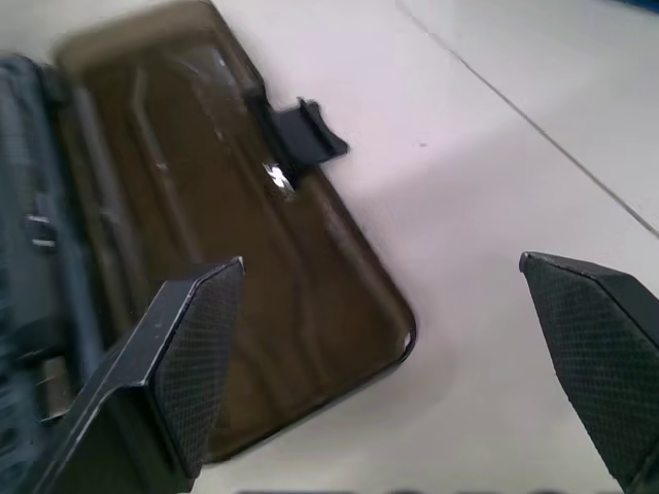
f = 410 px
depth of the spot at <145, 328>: 6.6 cm.
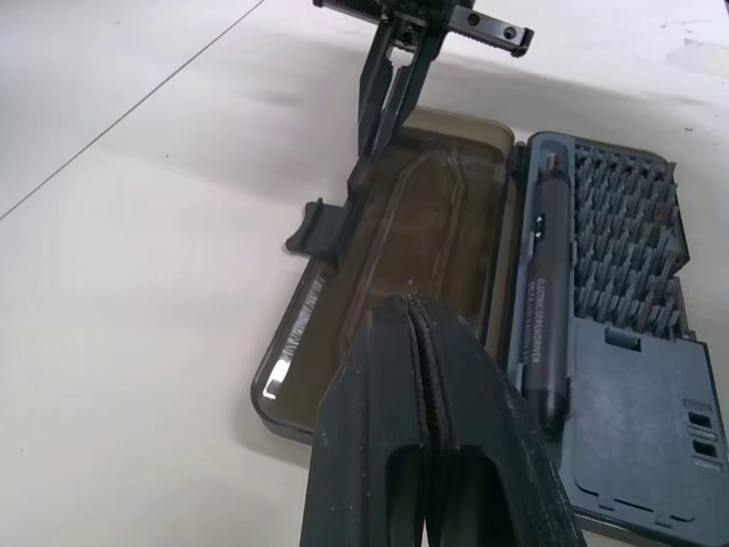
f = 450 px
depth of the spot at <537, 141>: 25.2 cm.
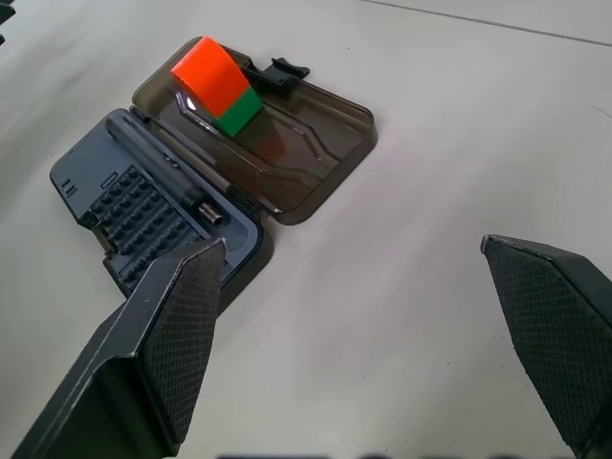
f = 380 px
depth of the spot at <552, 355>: 7.4 cm.
